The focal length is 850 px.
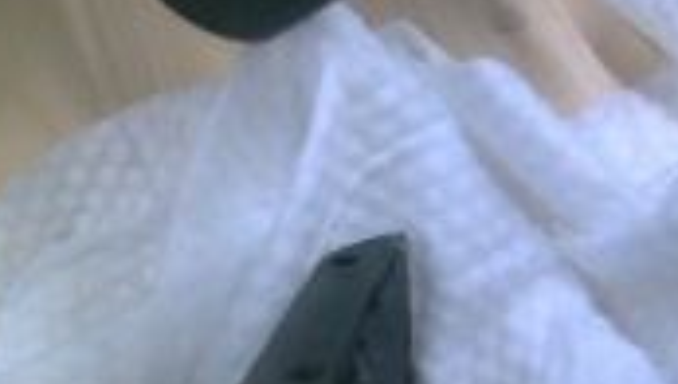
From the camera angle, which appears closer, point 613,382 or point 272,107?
point 613,382

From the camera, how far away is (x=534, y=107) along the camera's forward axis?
10.1 centimetres

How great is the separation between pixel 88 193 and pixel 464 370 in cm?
5.5

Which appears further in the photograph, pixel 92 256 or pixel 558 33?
pixel 558 33

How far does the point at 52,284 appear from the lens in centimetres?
10.9

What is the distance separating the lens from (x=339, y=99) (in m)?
0.102

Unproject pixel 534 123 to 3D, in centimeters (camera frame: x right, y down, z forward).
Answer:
(2.3, -0.8, 9.9)

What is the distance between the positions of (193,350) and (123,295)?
1.2 centimetres

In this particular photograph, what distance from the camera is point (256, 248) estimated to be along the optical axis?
0.103 m

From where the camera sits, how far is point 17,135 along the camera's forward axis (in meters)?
0.150

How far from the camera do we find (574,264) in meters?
0.093

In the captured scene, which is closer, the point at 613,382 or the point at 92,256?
the point at 613,382

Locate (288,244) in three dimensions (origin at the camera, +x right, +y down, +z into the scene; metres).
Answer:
(-0.005, 0.006, 0.102)

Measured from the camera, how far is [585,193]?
0.094 meters

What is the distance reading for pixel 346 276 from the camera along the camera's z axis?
84mm

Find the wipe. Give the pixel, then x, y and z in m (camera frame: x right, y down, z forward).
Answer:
(578,291), at (0.026, 0.011, 0.089)

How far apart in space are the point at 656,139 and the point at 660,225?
19 millimetres
